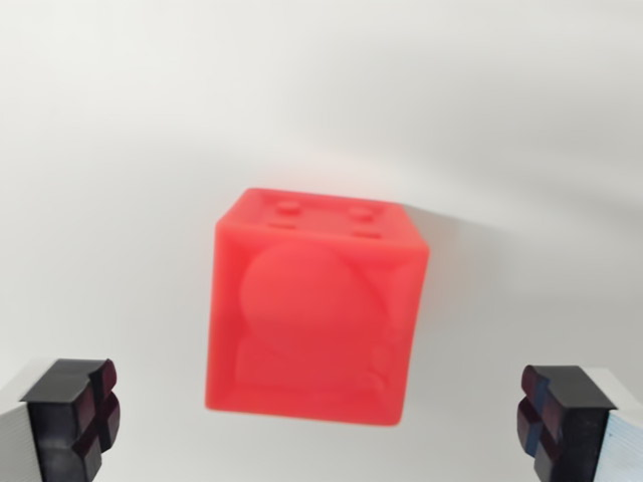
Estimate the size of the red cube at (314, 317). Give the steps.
Real size ≈ 6.9 cm
Edges: (305, 416), (326, 195)
Size in the image = √((326 − 305)² + (416 − 195)²) = 222 px
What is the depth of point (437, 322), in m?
0.19
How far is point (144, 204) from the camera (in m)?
0.17
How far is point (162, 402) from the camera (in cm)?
19.5
